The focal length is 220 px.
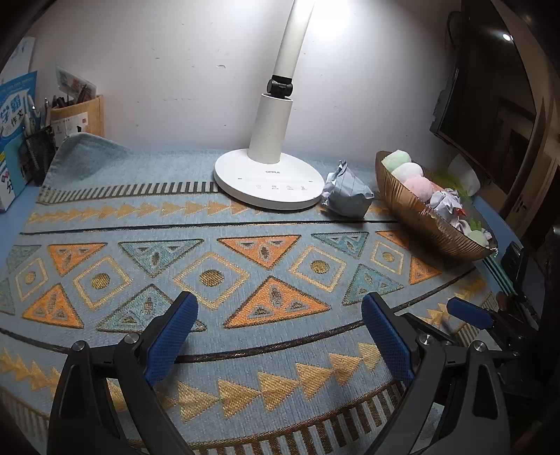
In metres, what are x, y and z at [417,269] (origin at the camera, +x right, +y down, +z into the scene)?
(0.177, 0.045, 0.229)

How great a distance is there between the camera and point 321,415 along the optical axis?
99 millimetres

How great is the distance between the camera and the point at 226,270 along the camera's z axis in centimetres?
17.4

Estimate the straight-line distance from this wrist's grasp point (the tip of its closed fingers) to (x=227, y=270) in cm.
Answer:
6.0

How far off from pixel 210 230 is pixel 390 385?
21.4 centimetres

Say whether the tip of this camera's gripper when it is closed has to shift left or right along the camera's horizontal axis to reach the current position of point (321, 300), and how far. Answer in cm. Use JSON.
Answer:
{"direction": "right", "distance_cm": 3.7}

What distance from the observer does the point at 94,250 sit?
148 mm

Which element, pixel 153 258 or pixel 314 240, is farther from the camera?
pixel 314 240

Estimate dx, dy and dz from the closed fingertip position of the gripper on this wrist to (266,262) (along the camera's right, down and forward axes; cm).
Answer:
(-0.9, -0.9, 6.0)

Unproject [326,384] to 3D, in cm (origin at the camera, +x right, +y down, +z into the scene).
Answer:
(3.4, 10.3, 11.8)

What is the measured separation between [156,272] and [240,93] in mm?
292

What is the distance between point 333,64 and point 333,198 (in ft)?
0.85

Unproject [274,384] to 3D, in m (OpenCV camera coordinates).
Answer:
(-0.002, 0.097, 0.113)

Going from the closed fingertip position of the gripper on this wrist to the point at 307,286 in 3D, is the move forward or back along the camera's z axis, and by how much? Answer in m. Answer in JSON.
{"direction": "forward", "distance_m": 0.049}

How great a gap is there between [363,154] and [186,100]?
0.37 m

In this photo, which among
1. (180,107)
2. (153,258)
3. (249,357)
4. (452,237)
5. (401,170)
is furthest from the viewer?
(180,107)

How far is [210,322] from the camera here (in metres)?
0.14

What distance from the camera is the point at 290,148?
1.236 feet

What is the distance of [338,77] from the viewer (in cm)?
29.9

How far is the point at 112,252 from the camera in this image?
154mm

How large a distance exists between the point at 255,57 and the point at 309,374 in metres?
0.40

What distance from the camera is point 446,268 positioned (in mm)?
246

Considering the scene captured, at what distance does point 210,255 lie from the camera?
0.597ft

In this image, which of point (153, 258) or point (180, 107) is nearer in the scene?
point (153, 258)

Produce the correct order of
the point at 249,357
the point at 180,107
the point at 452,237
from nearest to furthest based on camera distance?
the point at 249,357 → the point at 452,237 → the point at 180,107

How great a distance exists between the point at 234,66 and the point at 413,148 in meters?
0.46

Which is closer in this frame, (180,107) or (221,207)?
(221,207)
